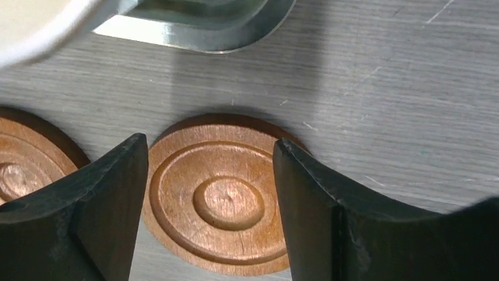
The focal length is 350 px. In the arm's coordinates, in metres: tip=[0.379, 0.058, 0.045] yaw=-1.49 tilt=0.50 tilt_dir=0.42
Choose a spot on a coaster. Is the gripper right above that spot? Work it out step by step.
Coaster: at (226, 195)
Going straight down, the gripper lands at: (219, 120)
Offset right in the picture ≈ 0.003 m
Offset up in the picture ≈ -0.049 m
Picture right, in the arm's axes = (cos(yaw), sin(yaw)) = (cos(-1.49), sin(-1.49)) = (0.081, -0.997)
Picture up, in the arm's axes = (-sin(yaw), cos(yaw)) = (0.997, 0.081)
Move = offset right × picture right + offset up × picture up = 0.003 × (0.081, -0.997) + (-0.049) × (0.997, 0.081) = (-0.049, -0.007) m
New position = tip + move = (0.379, 0.058) + (-0.049, -0.007) = (0.330, 0.051) m
Length of the move = √((-0.049)² + (-0.007)²) = 0.049 m
Lined up (within 0.02 m)? 0.049 ≥ 0.02, so no
